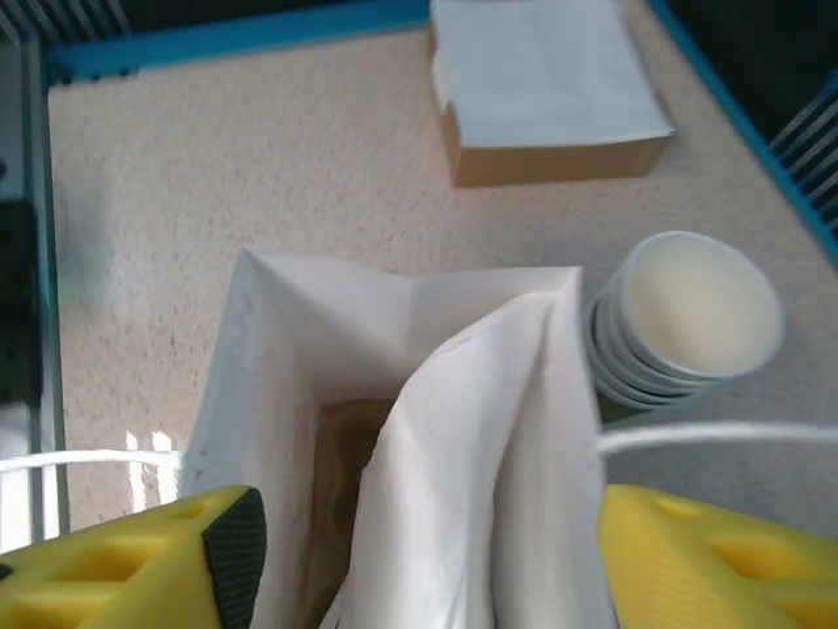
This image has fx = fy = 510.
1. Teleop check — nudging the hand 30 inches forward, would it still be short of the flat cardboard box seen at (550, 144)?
no
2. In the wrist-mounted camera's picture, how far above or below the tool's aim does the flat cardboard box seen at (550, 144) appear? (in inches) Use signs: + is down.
-0.4
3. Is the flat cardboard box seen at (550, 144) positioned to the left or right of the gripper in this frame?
right
